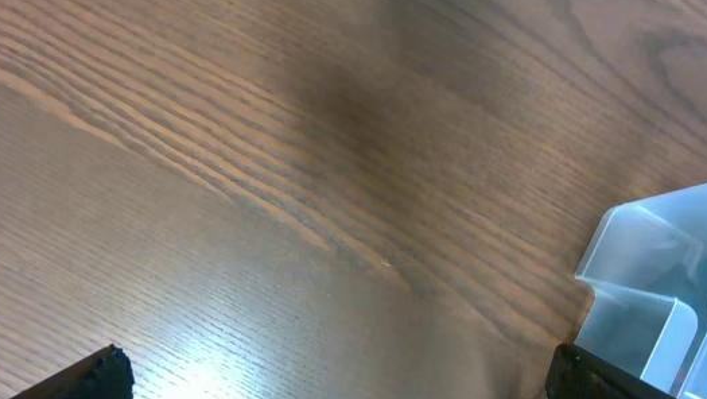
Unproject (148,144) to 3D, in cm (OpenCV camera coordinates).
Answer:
(-13.9, -3.7, 29.0)

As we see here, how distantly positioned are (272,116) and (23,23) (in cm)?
17.9

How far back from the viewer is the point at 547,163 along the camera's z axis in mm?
332

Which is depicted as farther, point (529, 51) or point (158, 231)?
point (529, 51)

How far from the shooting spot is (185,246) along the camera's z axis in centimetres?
28.8

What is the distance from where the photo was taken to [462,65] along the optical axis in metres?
0.329

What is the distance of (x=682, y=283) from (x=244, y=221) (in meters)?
0.271

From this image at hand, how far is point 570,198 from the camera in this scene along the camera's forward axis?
33.2 cm

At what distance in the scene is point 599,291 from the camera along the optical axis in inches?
12.82

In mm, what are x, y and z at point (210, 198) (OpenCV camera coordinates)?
(-98, 0, 293)

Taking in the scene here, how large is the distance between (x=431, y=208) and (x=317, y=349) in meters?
0.127

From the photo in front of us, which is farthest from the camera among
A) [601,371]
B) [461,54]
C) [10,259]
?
[461,54]

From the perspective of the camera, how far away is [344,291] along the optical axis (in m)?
0.301

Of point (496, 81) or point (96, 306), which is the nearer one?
point (96, 306)

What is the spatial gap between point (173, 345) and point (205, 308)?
0.032 metres

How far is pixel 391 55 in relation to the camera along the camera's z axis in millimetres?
322

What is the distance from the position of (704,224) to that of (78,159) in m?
0.411

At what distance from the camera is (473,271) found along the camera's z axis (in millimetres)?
316

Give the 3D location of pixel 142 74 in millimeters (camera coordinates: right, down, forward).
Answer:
(-145, -85, 294)

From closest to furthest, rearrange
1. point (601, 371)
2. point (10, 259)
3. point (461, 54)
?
point (601, 371) < point (10, 259) < point (461, 54)

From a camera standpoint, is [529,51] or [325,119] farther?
[529,51]

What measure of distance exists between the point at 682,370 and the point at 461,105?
0.204 meters

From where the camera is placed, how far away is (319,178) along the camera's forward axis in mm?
305
